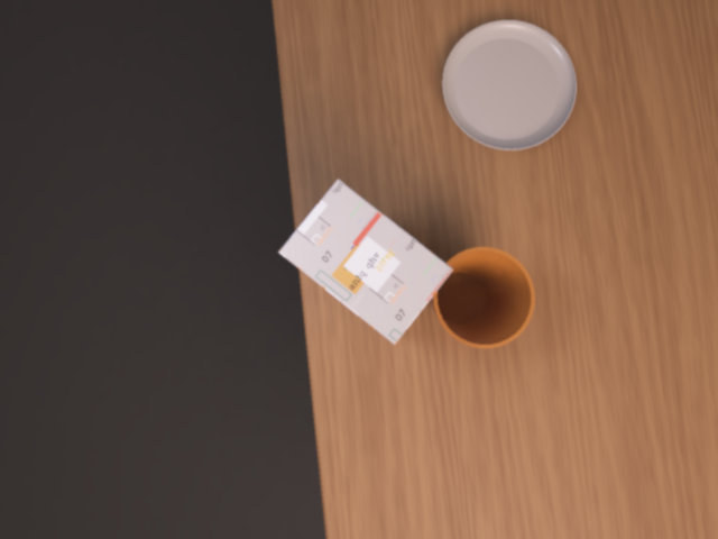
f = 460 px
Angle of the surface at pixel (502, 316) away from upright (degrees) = 8
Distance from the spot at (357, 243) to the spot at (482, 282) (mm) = 217
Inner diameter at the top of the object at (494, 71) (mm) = 141
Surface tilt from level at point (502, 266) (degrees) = 82
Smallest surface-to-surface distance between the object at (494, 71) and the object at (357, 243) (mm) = 154
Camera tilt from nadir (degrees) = 4
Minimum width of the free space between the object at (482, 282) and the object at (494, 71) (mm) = 130
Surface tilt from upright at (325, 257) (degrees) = 90
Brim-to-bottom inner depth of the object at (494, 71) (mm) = 10
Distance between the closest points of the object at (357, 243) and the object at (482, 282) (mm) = 4
